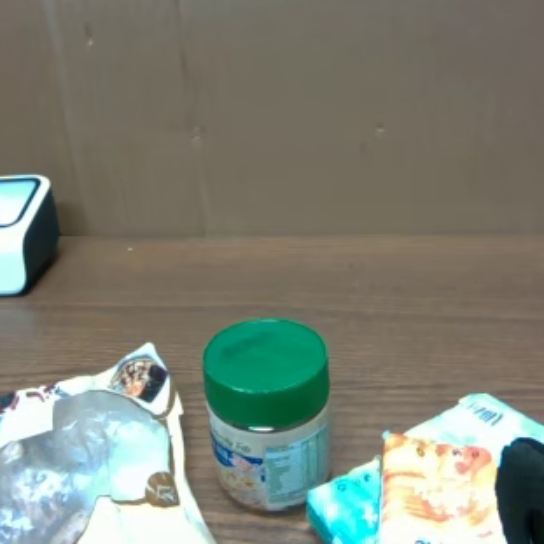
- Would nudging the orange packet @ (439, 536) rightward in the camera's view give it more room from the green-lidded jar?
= yes
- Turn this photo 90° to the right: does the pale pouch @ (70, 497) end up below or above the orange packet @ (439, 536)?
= above
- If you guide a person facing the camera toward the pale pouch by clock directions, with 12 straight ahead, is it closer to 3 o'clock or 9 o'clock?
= 3 o'clock
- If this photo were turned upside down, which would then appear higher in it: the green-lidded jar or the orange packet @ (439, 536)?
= the orange packet
